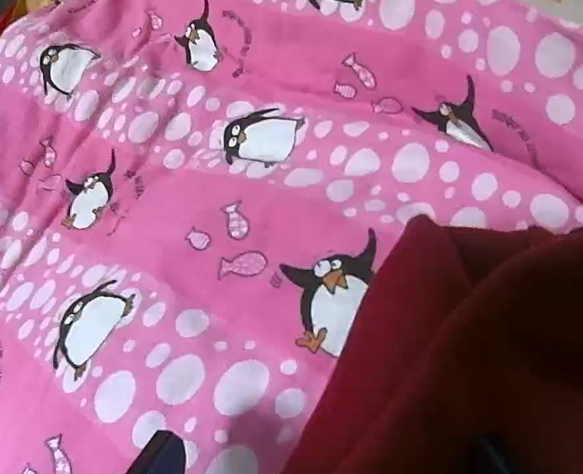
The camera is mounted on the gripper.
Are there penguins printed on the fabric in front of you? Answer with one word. Yes
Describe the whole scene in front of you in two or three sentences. A pink fabric with bands of pale spots and cartoon penguins and fish is spread across most of the view. A dark red cloth item lies on it at the lower right. Dark tips show at the bottom edge of the view.
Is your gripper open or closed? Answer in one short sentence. My gripper looks open, with its dark tips apart at the bottom of the view.
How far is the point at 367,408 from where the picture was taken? Around 11 cm.
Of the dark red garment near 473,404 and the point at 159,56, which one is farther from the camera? The point at 159,56 is farther.
